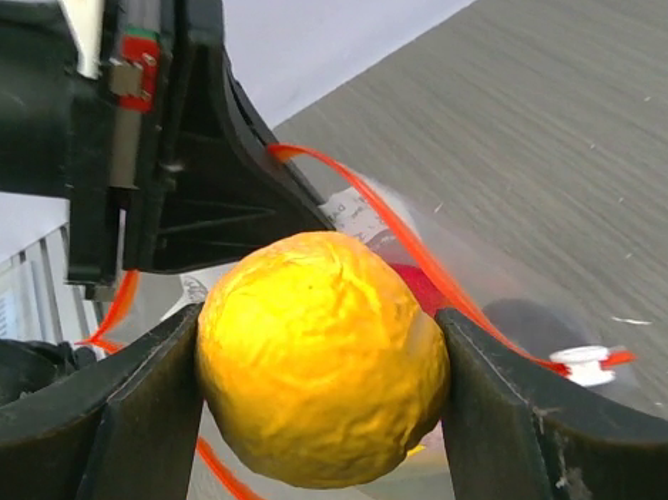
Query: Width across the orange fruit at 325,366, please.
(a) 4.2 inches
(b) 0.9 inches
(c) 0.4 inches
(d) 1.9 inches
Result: d
